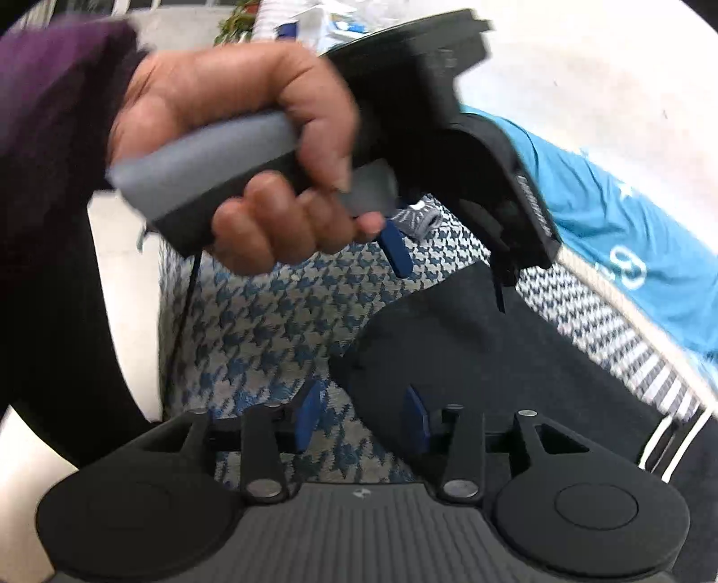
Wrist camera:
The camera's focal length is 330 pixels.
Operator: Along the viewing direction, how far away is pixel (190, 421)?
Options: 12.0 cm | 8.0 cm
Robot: 8.0 cm
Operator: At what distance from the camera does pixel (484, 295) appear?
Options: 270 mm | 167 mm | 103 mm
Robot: 270 mm
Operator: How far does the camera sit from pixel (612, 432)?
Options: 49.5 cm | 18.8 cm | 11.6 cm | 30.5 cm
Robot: 18.8 cm
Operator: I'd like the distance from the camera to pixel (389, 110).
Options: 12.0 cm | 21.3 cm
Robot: 12.0 cm
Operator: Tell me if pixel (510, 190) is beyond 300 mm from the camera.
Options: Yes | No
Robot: No
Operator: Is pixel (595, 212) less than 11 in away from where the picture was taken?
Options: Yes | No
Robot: No
